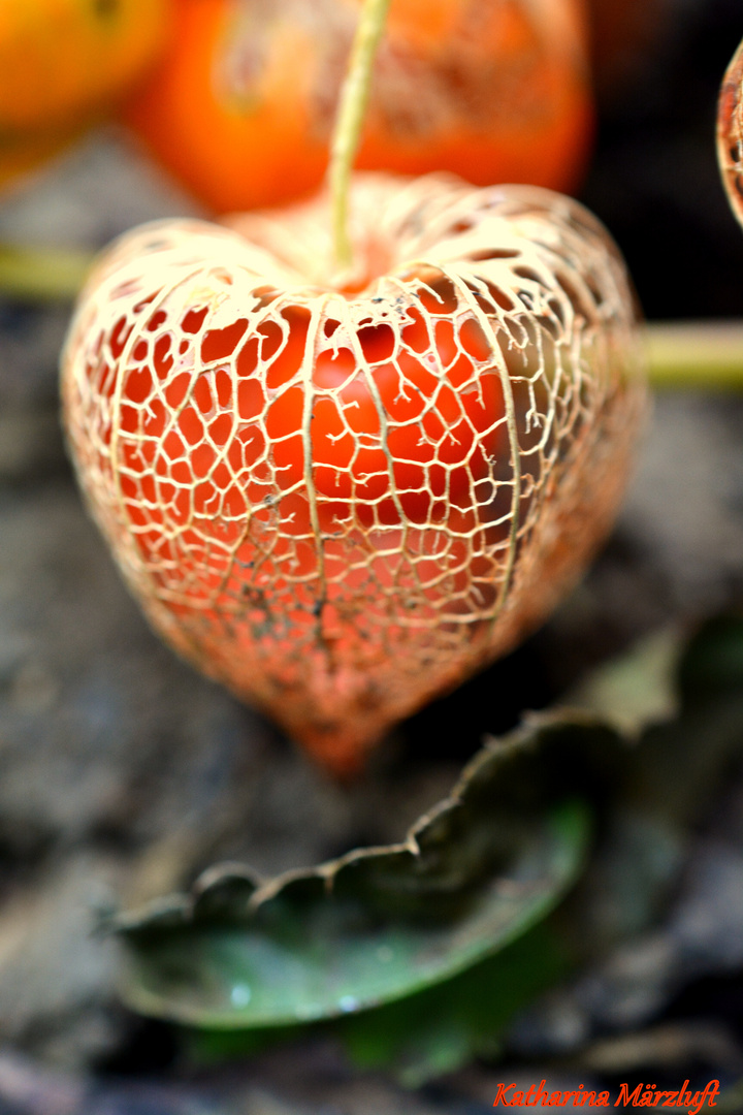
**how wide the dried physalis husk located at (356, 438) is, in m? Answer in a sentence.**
For the dried physalis husk located at (356, 438), the width is 0.05 meters.

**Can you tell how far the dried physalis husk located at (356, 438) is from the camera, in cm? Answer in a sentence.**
In camera coordinates, the dried physalis husk located at (356, 438) has a depth of 11 centimeters.

